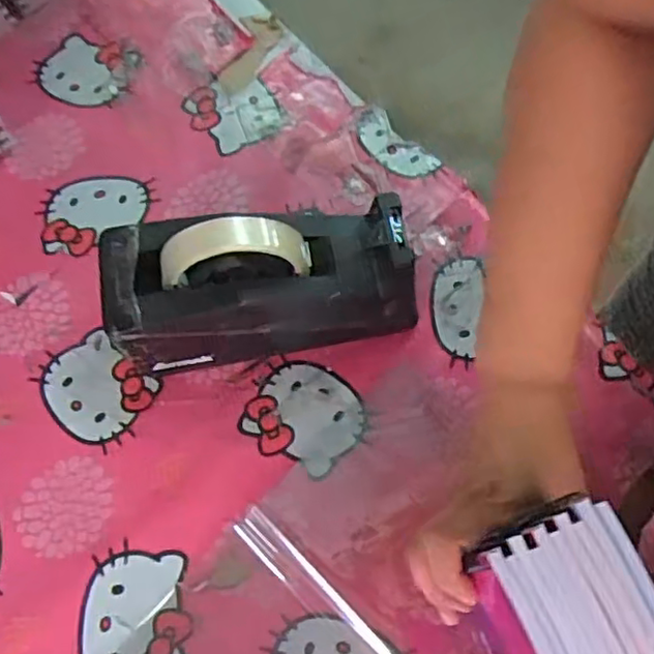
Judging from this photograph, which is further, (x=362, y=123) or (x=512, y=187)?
(x=362, y=123)

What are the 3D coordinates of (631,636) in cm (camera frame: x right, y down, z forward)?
(13.8, 14.1, 30.6)

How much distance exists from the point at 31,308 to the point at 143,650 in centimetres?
25.8

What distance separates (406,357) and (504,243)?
0.425ft

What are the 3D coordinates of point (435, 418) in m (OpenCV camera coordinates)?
(0.075, 0.064, 0.469)

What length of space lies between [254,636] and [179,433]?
0.469 ft

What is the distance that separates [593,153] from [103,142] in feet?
1.283

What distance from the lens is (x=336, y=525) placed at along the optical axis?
1.474 ft

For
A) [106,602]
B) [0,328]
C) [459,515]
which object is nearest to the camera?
[459,515]

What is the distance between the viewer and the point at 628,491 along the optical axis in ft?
1.468

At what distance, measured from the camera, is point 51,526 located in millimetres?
455

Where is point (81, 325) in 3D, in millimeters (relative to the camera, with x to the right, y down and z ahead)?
(-184, -1, 504)

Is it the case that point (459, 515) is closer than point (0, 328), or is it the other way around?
point (459, 515)

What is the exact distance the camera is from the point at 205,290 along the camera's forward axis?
0.419m

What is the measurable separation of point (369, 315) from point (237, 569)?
190mm

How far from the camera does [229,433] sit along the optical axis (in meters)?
0.473

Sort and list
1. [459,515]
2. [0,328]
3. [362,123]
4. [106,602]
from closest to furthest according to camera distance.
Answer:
1. [459,515]
2. [106,602]
3. [0,328]
4. [362,123]

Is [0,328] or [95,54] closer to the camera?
[0,328]

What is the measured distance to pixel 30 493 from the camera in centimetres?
46.4

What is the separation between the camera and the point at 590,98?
1.095 feet

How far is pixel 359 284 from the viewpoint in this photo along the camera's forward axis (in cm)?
43.6

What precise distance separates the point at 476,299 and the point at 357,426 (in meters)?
0.131

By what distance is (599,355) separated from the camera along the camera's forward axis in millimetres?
482
